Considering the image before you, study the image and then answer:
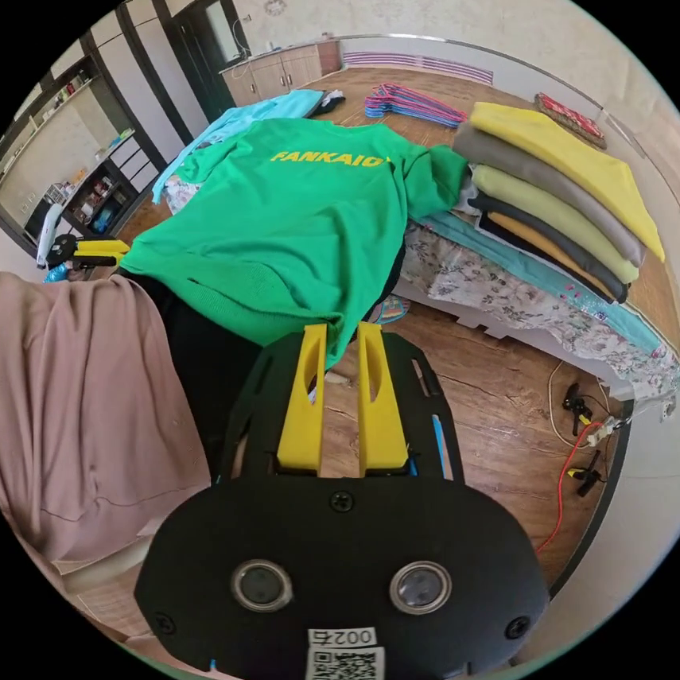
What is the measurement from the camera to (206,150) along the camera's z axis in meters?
0.537

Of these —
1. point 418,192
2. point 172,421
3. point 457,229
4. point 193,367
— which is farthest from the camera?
point 457,229

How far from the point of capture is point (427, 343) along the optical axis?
892 millimetres

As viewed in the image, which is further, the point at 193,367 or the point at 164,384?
the point at 193,367

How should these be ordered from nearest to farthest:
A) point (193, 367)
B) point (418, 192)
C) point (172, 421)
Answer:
point (172, 421)
point (193, 367)
point (418, 192)

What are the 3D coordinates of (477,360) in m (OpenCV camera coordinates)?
(0.584, 0.094, 0.836)

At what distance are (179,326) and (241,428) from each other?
0.730 ft

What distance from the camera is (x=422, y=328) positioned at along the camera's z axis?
0.914 m

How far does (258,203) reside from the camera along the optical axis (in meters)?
0.403

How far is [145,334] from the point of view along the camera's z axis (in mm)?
188

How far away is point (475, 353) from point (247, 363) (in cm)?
91.3

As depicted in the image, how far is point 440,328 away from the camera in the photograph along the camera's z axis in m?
0.901

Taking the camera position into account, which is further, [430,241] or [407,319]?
[407,319]

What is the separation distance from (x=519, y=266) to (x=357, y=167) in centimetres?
43.0

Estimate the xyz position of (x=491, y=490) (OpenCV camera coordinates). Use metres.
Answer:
(0.627, 0.640, 0.676)

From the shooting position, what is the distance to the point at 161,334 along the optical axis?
19.7 cm

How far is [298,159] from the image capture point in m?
0.454

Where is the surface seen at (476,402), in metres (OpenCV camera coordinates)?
(0.559, 0.263, 0.790)

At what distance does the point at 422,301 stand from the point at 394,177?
0.573 meters

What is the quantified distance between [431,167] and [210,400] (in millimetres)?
527

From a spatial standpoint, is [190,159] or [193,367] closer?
[193,367]

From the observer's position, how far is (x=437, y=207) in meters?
0.341

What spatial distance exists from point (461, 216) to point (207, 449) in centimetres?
56.7
